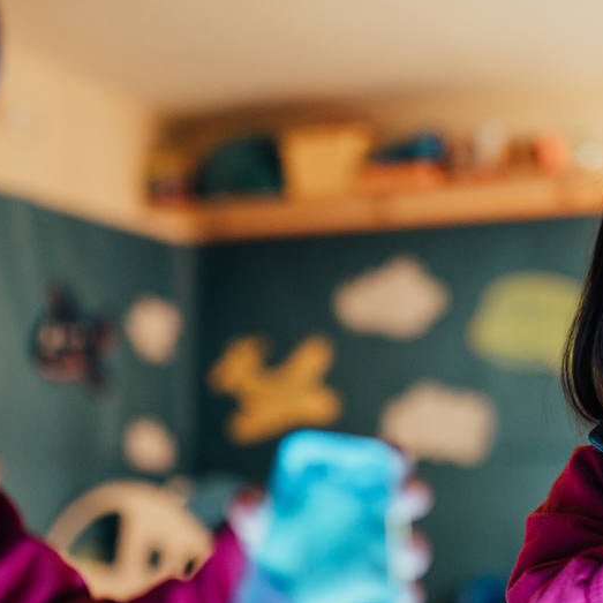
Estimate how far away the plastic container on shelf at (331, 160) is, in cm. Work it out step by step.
Edges: (279, 144), (372, 144)
Physical span ≈ 26.2 cm
Span in the image = 372 - 279 = 93 px
Focal length ≈ 1220 px
Depth = focal length * physical span / span in the image = 1220 * 26.2 / 93 = 343.7 cm
